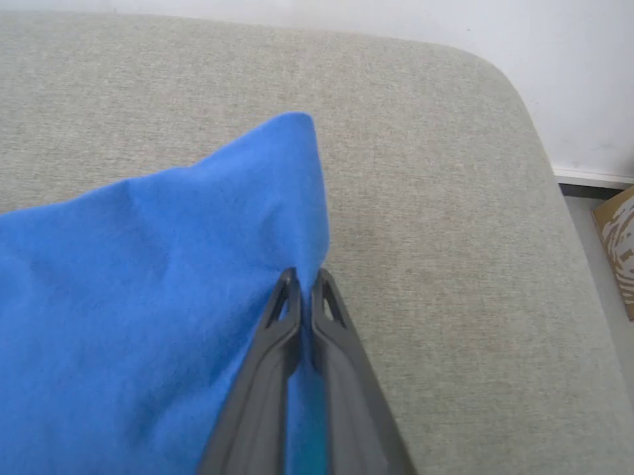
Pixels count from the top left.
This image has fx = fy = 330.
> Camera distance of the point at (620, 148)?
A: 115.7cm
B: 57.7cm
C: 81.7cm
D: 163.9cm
B
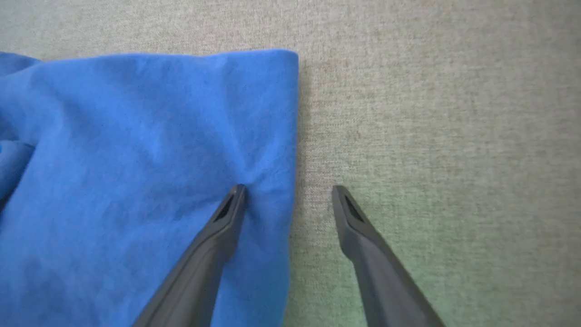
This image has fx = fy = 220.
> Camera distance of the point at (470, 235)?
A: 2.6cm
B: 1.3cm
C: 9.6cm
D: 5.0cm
C
